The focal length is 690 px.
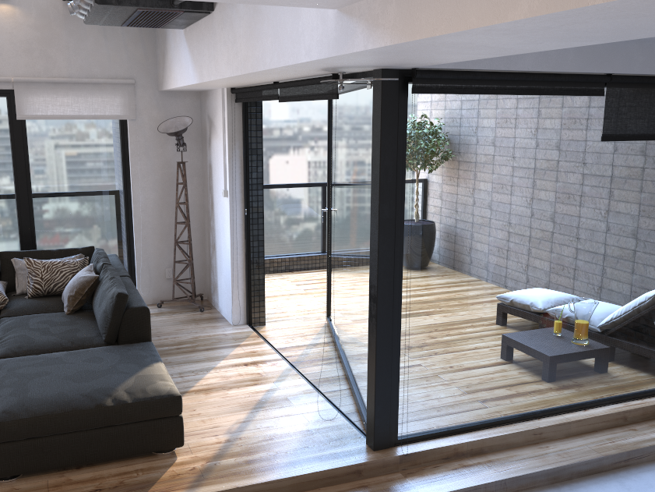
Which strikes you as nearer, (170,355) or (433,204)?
(433,204)

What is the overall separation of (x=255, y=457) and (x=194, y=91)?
4.00 meters

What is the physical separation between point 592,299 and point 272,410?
2.10m

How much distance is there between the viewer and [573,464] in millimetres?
3918

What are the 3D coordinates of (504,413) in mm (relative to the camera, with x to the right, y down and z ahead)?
(1072, 1017, 4188)

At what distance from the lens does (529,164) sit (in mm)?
3940

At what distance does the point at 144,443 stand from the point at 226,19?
2.48 m

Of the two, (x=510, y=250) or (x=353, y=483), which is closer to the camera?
(x=353, y=483)

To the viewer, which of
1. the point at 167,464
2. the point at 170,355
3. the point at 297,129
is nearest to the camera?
the point at 167,464

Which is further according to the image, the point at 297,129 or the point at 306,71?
the point at 297,129

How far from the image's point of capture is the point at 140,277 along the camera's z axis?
6.62 meters

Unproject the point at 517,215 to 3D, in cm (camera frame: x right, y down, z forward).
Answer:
(108, -17, 397)

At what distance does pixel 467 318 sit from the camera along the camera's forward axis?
3.96 metres

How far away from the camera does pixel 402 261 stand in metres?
3.70

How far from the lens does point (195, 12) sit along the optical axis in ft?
14.5

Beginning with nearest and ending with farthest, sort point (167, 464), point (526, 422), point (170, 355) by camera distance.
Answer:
point (167, 464) → point (526, 422) → point (170, 355)

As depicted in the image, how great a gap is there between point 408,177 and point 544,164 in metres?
0.88

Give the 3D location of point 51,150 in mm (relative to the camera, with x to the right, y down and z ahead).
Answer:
(-2524, -869, 6289)

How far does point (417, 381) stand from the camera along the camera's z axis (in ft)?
12.8

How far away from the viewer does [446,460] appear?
3911 millimetres

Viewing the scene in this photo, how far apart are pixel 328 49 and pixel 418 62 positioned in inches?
19.5

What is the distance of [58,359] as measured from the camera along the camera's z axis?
415 centimetres

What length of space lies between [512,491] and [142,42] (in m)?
4.93
